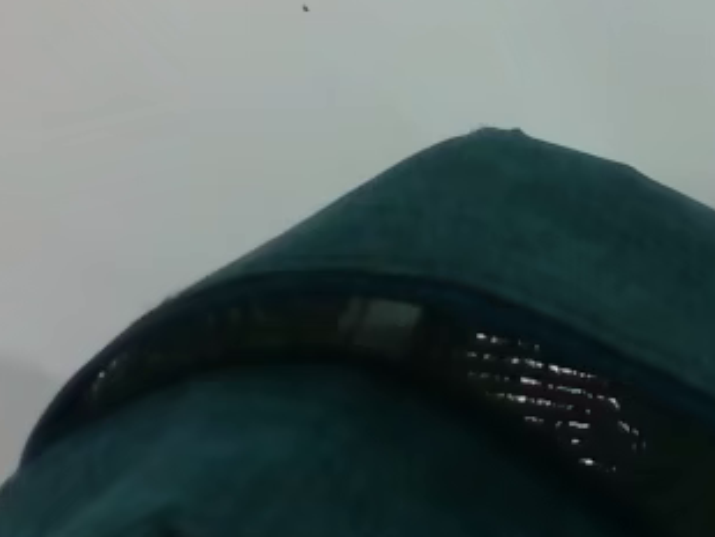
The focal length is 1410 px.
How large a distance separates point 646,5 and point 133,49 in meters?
0.190

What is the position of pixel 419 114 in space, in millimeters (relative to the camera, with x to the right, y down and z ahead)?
(19, -46, 426)

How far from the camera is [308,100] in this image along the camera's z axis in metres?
0.413

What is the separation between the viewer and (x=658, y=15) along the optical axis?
49.2cm

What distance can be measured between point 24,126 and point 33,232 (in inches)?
1.28

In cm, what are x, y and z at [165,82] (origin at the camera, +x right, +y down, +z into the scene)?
(-5.2, -5.1, 39.7)

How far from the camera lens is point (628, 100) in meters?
0.464

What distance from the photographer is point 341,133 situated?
411mm

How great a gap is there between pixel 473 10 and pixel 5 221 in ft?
0.578

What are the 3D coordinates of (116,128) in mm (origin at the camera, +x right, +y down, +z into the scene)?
(-63, -37, 383)

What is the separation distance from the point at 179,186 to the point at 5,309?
6.1 cm

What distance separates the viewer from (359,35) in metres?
0.434

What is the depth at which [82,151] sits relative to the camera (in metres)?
0.374

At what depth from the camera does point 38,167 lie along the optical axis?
1.204 ft

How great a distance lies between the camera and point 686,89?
1.566 ft

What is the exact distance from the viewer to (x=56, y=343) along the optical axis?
34.1 cm
